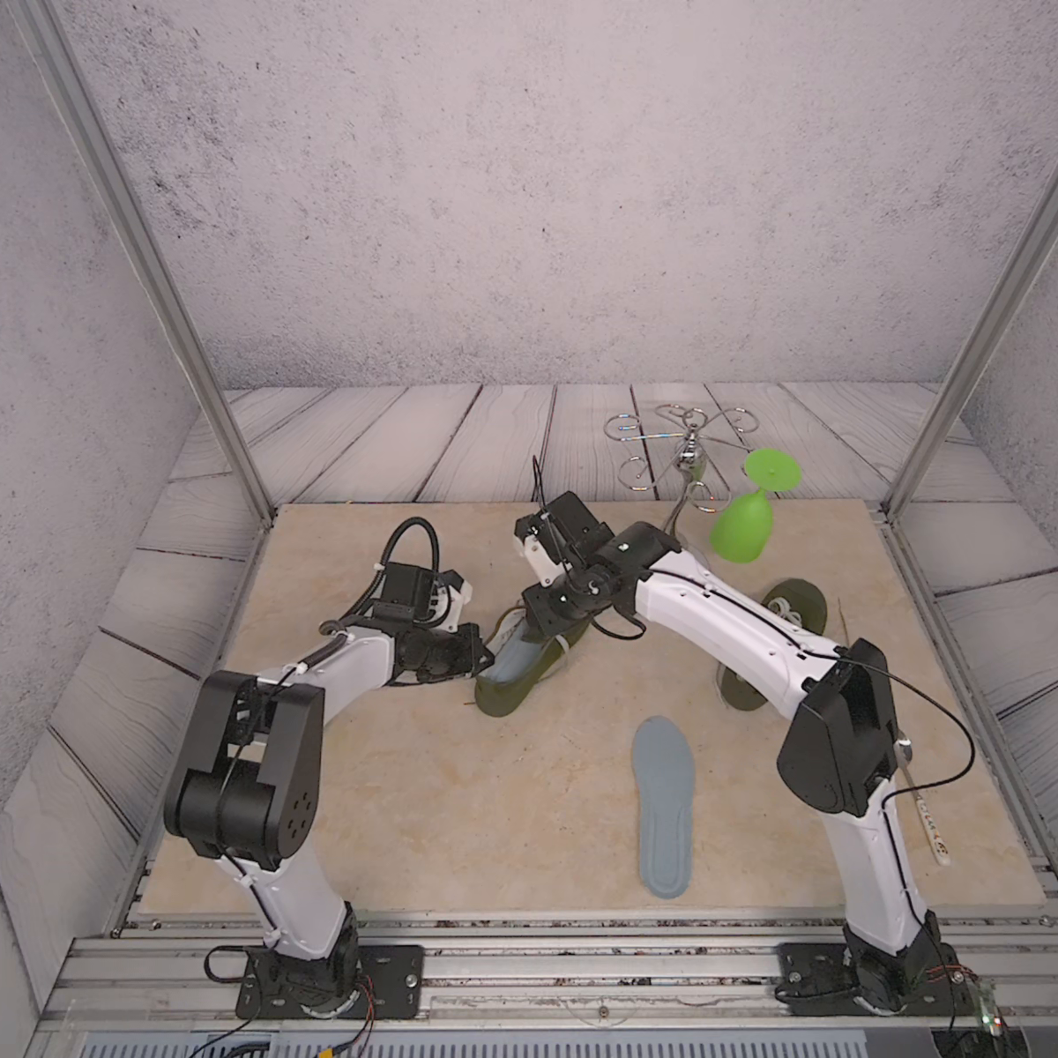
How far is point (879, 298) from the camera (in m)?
0.97
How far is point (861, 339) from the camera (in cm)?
101.8
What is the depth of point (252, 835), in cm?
47.6
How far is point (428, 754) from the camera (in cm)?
93.1
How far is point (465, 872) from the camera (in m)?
0.83
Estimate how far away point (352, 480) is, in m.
1.23
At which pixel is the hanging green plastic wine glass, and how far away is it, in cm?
(741, 526), 96.0 cm
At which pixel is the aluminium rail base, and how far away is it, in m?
(556, 969), 0.763 m
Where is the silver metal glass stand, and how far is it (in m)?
(679, 445), 0.926 m
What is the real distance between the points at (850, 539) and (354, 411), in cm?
90.3
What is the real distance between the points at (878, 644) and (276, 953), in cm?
90.7
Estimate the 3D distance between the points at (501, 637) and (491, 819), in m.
0.25
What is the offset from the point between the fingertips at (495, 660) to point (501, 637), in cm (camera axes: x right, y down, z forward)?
0.7, -3.2, 2.0
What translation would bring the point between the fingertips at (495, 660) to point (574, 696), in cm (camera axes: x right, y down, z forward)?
11.5, 5.8, 3.6
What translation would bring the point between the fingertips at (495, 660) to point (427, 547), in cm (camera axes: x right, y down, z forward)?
-8.3, -16.1, -8.2
